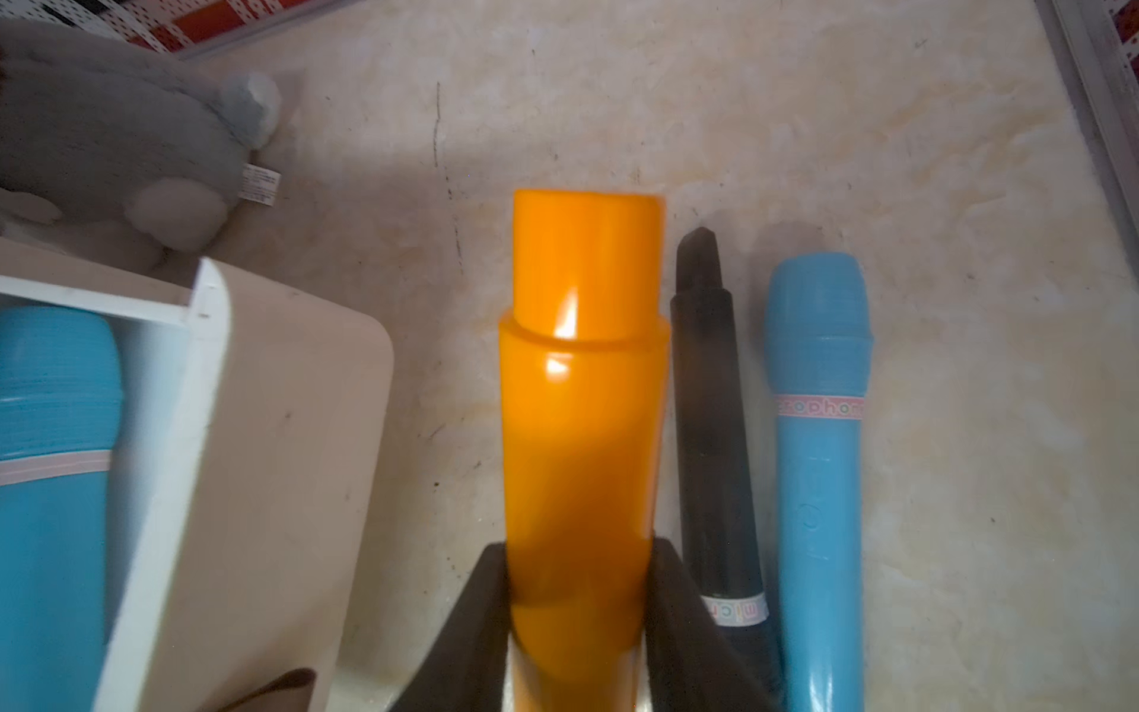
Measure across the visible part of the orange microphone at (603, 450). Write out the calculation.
Real span ≈ 3.1 cm
Opposite edges: (503, 450), (658, 450)
Apparent span = 658 - 503 = 155 px
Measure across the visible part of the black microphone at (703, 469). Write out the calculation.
Real span ≈ 3.3 cm
Opposite edges: (678, 473), (748, 464)
Apparent span = sqrt((748 - 678)^2 + (473 - 464)^2) = 71 px
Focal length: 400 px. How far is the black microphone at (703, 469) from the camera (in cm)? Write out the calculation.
Distance from the camera = focal length * real span / apparent span = 400 * 3.3 / 71 = 18.6 cm
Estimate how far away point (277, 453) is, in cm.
13.4
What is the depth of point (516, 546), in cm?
8.3
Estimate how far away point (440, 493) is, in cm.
24.8
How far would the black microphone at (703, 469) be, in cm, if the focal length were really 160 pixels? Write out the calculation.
Distance from the camera = focal length * real span / apparent span = 160 * 3.3 / 71 = 7.4 cm
